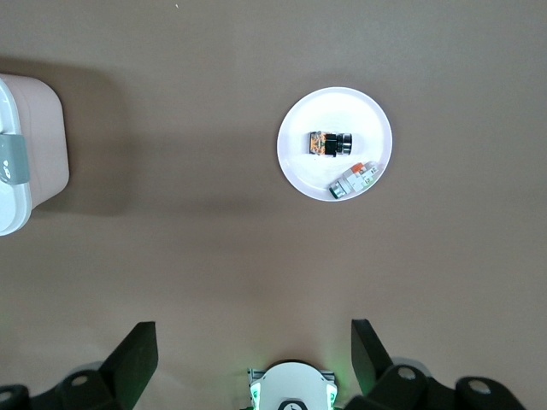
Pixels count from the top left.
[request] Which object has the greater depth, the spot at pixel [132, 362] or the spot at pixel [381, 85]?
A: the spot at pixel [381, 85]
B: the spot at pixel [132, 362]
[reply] A
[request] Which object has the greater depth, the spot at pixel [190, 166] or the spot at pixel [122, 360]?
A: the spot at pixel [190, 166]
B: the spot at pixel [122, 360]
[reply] A
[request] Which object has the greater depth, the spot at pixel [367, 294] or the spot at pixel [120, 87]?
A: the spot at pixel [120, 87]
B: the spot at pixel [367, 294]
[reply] B
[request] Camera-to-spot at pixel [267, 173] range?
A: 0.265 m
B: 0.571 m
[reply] B
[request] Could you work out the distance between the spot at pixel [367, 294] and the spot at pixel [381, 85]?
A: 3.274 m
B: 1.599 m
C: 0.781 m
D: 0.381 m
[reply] D
